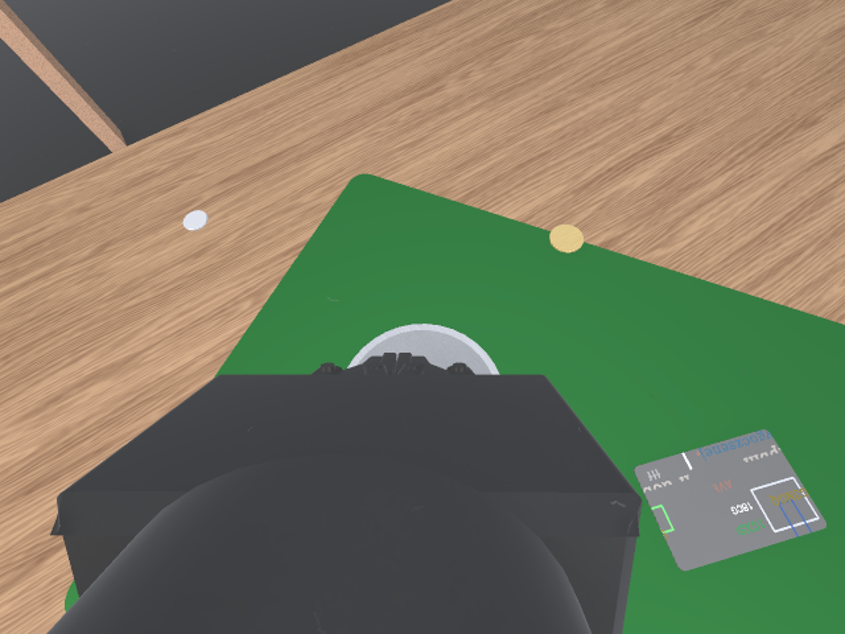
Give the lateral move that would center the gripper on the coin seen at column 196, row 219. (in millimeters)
184 millimeters to the left or so.
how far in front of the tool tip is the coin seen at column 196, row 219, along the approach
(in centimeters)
I'd say 20.5 centimeters.
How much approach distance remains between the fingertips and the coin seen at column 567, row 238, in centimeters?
Looks like 17.0 centimeters.
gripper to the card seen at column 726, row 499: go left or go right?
My answer: right.
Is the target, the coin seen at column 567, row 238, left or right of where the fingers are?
It's right for the coin seen at column 567, row 238.
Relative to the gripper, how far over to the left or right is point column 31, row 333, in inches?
Close to 11.4 inches to the left.
